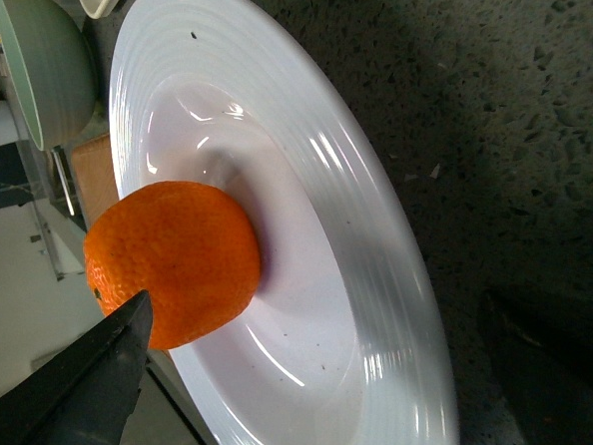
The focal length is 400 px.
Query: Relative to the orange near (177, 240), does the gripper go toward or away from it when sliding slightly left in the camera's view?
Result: toward
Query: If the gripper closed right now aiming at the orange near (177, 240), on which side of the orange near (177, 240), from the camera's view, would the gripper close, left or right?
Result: right
